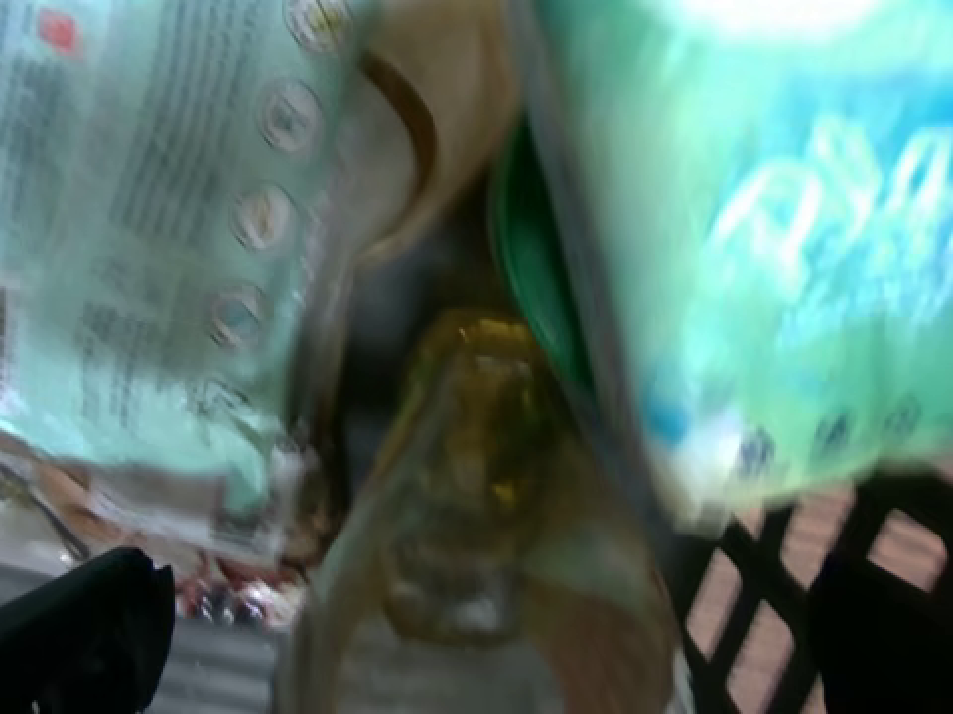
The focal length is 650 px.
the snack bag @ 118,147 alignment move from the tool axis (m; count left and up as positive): (0.06, 0.06)
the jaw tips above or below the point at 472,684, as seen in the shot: above
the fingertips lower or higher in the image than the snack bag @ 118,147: lower
